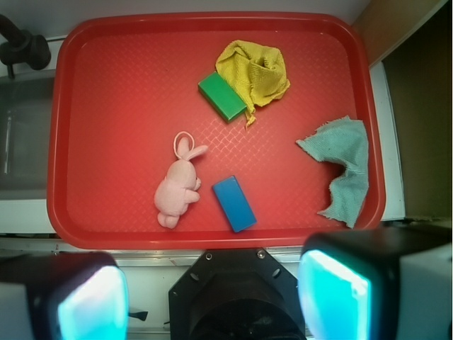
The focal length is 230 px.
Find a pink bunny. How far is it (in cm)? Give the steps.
Pixel: (176, 190)
Opposite edges: (166, 176), (199, 188)
Size in pixels = √((199 - 166)² + (188 - 176)²) = 35 px
Real size ≈ 4.0 cm
Depth = focal length · real size / size in pixels = 230 · 4.0 / 35 = 26.3 cm
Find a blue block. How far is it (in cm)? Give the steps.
Pixel: (233, 203)
Opposite edges: (223, 181), (246, 228)
Size in pixels = √((246 - 223)² + (228 - 181)²) = 52 px
Real size ≈ 6.0 cm
Depth = focal length · real size / size in pixels = 230 · 6.0 / 52 = 26.5 cm
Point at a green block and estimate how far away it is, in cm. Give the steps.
Pixel: (223, 95)
Opposite edges: (206, 78), (237, 115)
Size in pixels = √((237 - 206)² + (115 - 78)²) = 48 px
Real size ≈ 5.9 cm
Depth = focal length · real size / size in pixels = 230 · 5.9 / 48 = 28.3 cm
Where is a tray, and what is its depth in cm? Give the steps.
Pixel: (127, 42)
Opposite edges: (51, 133), (377, 127)
Size in pixels = √((377 - 51)² + (133 - 127)²) = 326 px
Real size ≈ 40.0 cm
Depth = focal length · real size / size in pixels = 230 · 40.0 / 326 = 28.2 cm
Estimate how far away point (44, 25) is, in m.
0.285
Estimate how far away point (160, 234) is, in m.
0.269
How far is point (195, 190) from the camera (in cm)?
26.8
